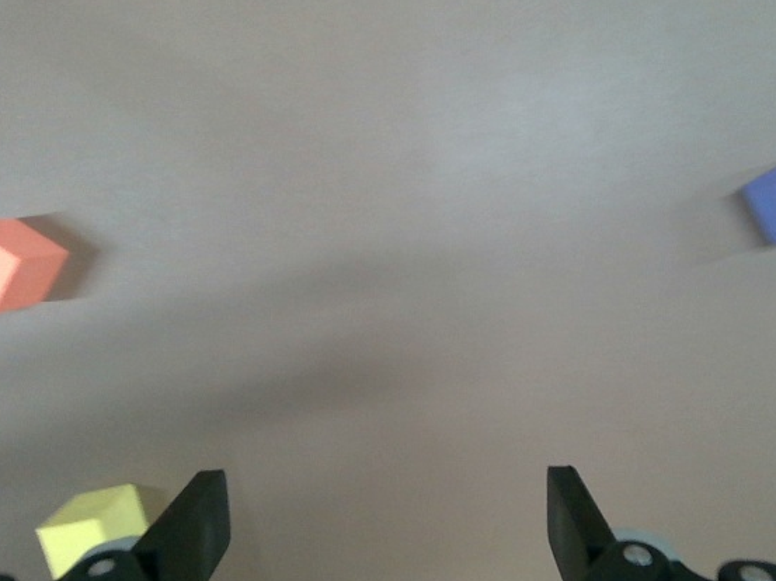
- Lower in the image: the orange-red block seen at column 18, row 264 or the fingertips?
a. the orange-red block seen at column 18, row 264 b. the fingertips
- b. the fingertips
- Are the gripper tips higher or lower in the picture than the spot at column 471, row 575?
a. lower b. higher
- b. higher
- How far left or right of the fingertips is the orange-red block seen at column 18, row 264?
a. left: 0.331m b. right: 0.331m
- a. left: 0.331m
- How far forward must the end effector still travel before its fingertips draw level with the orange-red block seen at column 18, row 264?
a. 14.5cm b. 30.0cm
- b. 30.0cm
